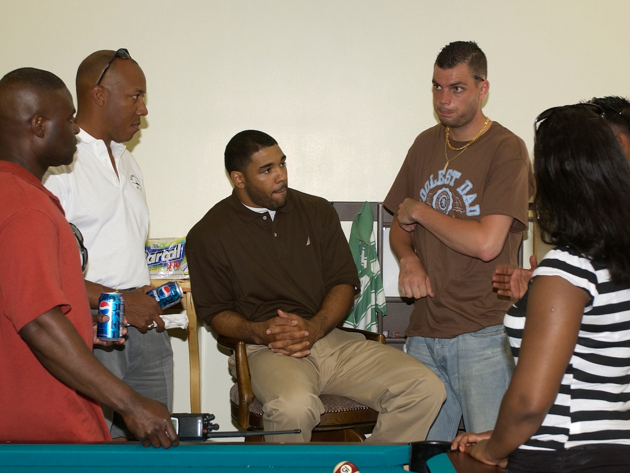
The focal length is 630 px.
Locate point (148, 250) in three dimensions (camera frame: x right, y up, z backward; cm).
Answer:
(-100, -8, -379)

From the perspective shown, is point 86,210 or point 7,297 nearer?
point 7,297

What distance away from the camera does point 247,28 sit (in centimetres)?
405

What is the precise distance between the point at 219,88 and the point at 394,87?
1.14 meters

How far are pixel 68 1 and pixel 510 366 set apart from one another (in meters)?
3.40

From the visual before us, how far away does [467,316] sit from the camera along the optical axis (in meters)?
2.76

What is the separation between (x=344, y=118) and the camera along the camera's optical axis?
162 inches

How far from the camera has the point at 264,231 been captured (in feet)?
11.0

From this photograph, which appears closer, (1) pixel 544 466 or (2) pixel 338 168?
(1) pixel 544 466

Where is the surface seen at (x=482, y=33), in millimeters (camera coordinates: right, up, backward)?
(1081, 1311, -4062)

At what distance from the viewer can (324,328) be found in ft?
10.3

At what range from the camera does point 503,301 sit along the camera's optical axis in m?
2.76

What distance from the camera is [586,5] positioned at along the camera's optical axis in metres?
4.07

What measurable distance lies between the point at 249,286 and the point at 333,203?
1.10m

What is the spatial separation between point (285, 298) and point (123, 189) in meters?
0.96

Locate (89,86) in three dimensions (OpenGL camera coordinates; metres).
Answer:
(-1.05, 0.69, -2.94)

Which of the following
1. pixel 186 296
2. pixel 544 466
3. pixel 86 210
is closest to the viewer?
pixel 544 466

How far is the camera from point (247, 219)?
335 centimetres

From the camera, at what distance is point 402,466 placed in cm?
170

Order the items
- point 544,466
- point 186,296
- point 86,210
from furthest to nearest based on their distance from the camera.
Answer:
point 186,296 → point 86,210 → point 544,466

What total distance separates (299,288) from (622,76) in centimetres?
260

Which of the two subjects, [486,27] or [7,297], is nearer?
[7,297]

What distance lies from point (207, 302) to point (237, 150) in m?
0.82
